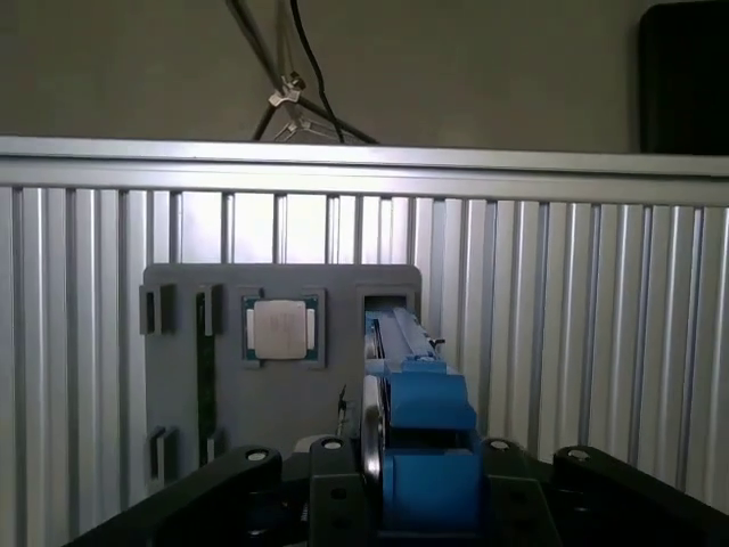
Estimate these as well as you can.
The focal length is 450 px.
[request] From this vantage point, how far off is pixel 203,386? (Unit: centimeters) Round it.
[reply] roughly 32 centimeters
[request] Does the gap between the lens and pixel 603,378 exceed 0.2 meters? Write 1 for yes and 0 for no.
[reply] 1
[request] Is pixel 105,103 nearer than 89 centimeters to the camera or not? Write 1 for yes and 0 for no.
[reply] 0
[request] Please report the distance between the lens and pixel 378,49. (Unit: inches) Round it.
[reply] roughly 44 inches
